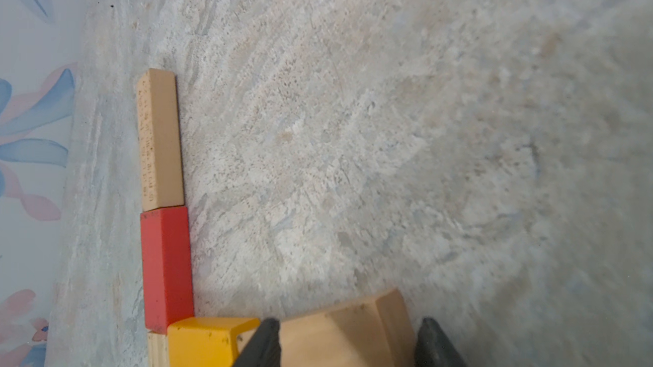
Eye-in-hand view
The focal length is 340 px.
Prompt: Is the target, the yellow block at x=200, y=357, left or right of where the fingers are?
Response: Left, I think.

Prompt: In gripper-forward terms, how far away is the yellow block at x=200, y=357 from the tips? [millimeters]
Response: About 31 millimeters along the axis.

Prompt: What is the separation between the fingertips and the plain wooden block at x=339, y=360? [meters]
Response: approx 0.010 meters

